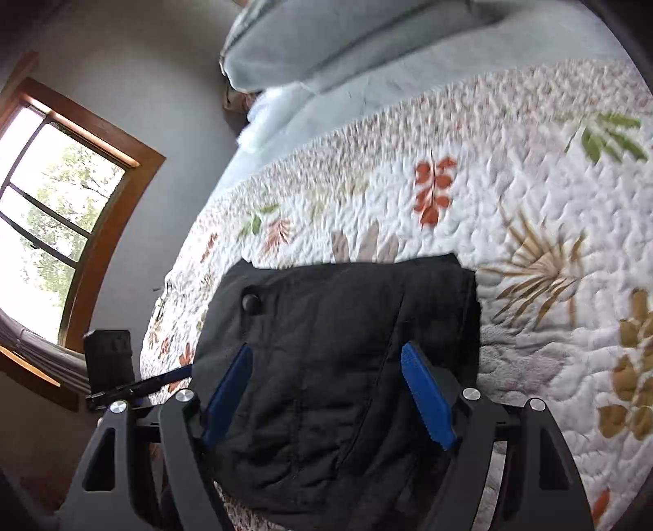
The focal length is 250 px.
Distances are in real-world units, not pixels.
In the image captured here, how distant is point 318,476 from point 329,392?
5.6 cm

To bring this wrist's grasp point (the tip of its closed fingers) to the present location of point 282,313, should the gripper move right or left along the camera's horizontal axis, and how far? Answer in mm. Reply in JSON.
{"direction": "left", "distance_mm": 33}

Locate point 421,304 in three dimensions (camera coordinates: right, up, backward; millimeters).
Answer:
(52, -13, -127)

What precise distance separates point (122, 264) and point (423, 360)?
1572 millimetres

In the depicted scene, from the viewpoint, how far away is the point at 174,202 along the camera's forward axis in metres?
1.33

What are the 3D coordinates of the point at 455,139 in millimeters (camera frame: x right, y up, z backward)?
(155, 165, -235)

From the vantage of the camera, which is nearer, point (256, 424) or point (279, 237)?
point (256, 424)

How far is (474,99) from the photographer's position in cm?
22.9

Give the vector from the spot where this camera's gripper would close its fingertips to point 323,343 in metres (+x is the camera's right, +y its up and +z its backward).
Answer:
(-0.002, -0.002, -0.018)

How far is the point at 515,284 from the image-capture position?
139mm

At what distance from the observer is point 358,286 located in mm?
152

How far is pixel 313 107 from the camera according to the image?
0.63 metres

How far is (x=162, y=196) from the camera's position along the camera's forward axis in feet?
4.16

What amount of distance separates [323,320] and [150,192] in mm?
1602

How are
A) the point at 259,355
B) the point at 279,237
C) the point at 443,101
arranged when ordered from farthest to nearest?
the point at 279,237 > the point at 443,101 > the point at 259,355

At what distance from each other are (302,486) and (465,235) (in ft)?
0.74

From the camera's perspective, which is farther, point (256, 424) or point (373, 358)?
point (256, 424)

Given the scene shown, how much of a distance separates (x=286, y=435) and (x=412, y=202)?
0.24 meters

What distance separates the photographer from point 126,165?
1.11 metres

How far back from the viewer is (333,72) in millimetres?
539

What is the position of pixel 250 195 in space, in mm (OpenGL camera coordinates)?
(-195, 219, -610)

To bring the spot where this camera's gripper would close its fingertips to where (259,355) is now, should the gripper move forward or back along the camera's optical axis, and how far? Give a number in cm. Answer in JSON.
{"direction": "forward", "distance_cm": 5.2}

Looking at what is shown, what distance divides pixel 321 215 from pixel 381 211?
11.1cm

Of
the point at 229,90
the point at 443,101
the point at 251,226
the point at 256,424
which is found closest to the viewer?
the point at 256,424

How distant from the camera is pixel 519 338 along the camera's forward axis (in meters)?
0.12

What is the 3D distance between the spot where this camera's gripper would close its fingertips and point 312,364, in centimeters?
2.5

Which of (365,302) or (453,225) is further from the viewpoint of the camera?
(453,225)
